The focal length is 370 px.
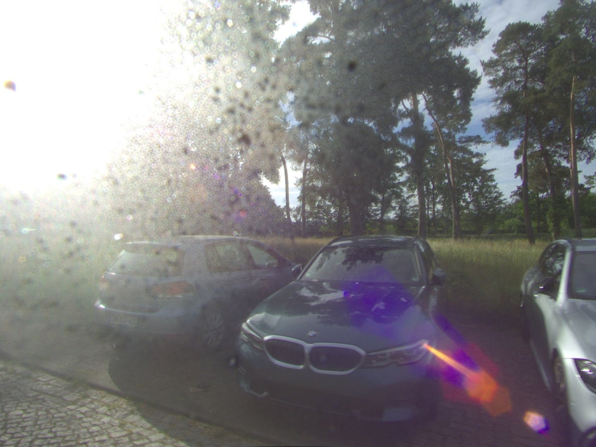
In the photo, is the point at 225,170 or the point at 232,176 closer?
the point at 225,170

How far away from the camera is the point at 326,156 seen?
52.5m

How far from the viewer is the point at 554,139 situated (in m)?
38.3

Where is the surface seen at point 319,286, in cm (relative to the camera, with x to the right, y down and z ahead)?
(27, 78, 471)

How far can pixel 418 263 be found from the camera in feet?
13.7

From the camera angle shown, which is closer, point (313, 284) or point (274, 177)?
point (313, 284)

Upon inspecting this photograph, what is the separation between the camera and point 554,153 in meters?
47.2

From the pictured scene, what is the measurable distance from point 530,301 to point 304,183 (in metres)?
46.4

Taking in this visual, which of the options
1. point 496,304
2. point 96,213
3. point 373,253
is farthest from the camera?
point 96,213

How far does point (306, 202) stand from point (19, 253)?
155ft

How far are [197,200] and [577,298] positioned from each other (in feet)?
74.4

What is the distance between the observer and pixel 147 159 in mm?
23233

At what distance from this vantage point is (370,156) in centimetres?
924

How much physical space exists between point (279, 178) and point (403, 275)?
19.2 meters

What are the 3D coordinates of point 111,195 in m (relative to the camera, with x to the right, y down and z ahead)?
(-13.60, -2.01, 26.32)

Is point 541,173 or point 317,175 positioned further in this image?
point 317,175

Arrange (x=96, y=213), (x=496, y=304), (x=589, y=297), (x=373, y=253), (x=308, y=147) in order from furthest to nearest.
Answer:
(x=96, y=213)
(x=308, y=147)
(x=496, y=304)
(x=373, y=253)
(x=589, y=297)

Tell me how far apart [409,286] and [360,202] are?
25.7ft

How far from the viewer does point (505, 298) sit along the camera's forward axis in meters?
6.02

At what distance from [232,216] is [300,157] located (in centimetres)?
1766

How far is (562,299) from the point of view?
330 cm

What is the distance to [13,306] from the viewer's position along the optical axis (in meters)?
6.88

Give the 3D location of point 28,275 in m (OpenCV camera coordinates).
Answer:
(-5.87, 1.10, 7.78)
